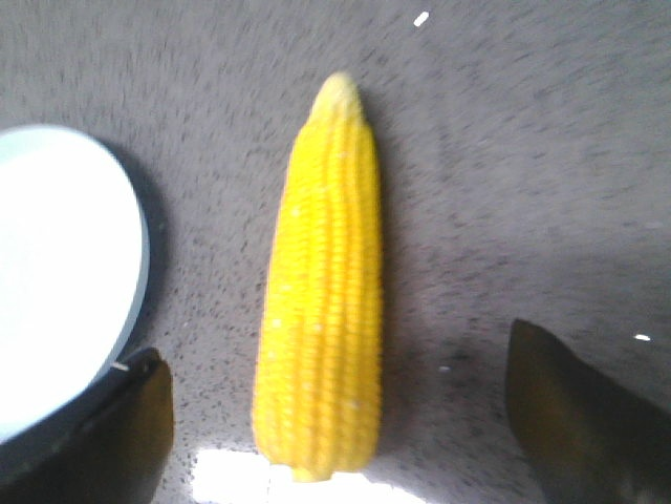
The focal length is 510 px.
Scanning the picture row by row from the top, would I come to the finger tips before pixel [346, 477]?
Yes

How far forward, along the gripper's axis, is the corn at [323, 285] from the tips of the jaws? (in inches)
Around 3.4 inches

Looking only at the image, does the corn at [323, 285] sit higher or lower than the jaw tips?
Higher

